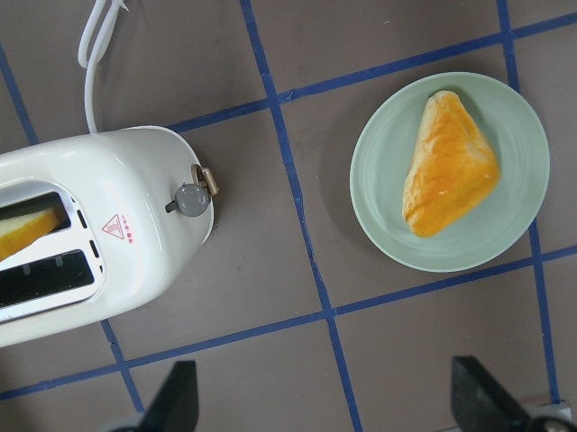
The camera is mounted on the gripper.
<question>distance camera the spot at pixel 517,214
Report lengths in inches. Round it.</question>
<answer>about 17 inches</answer>
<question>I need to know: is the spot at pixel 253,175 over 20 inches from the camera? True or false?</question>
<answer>false</answer>
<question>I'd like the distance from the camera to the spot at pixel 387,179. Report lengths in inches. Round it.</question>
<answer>about 17 inches</answer>
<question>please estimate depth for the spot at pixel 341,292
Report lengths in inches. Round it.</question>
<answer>about 18 inches</answer>
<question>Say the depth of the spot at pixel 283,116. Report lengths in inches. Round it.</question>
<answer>about 17 inches</answer>
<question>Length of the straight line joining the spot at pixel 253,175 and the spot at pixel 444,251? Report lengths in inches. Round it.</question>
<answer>about 9 inches</answer>
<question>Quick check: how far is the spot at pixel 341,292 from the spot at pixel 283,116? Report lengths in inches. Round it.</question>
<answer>about 8 inches</answer>
